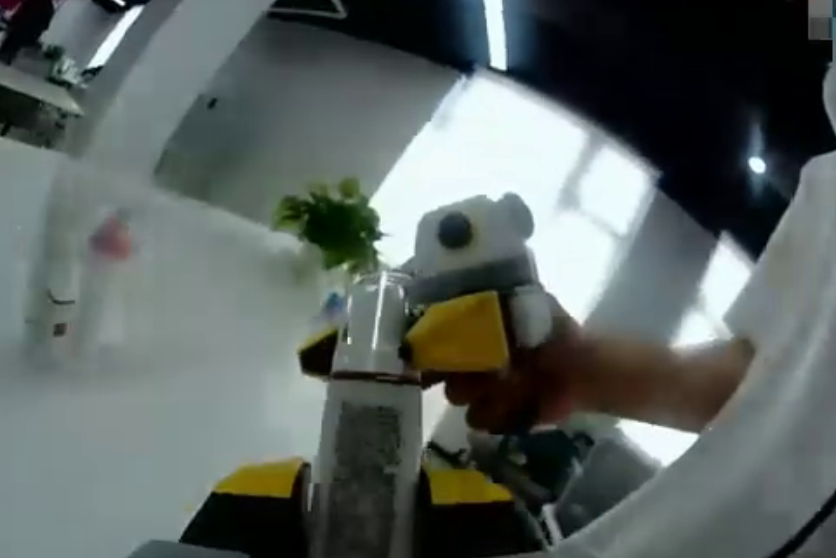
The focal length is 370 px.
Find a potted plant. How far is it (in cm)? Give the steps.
Pixel: (339, 216)
Opposite edges: (297, 238), (379, 220)
Size in the image = sqrt((379 - 297)^2 + (238 - 220)^2) = 84 px
Real size: about 27.0 cm
Depth = focal length * real size / size in the image = 370 * 27.0 / 84 = 118.9 cm
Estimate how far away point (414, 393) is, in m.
0.097
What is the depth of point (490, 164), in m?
2.395
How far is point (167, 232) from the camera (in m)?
0.800
